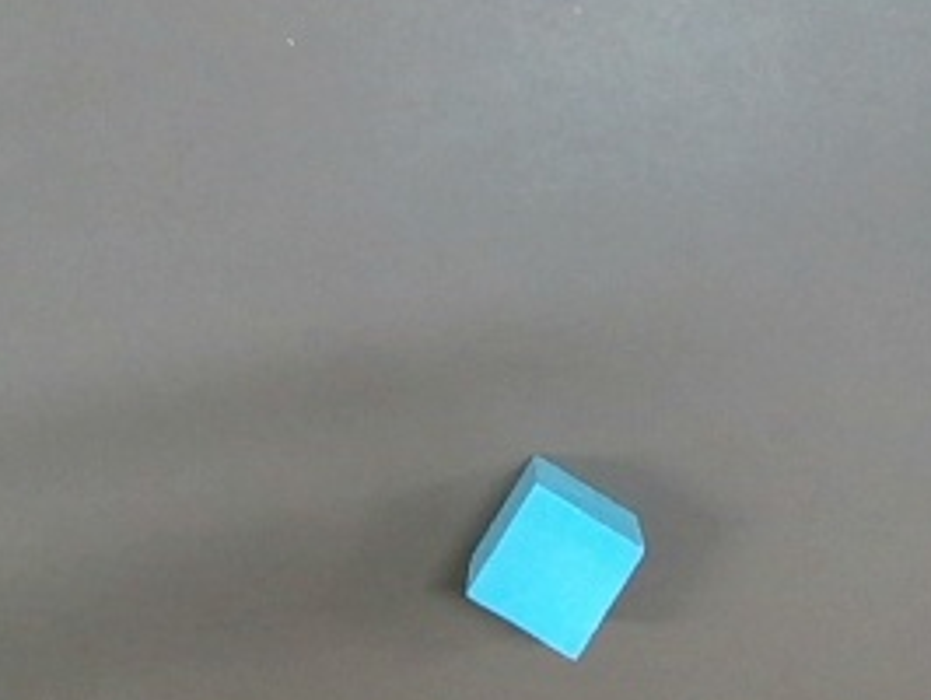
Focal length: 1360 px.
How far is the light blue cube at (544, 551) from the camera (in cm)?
61.1
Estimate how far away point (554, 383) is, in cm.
65.9
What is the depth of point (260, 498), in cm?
66.0
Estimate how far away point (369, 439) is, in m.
0.659
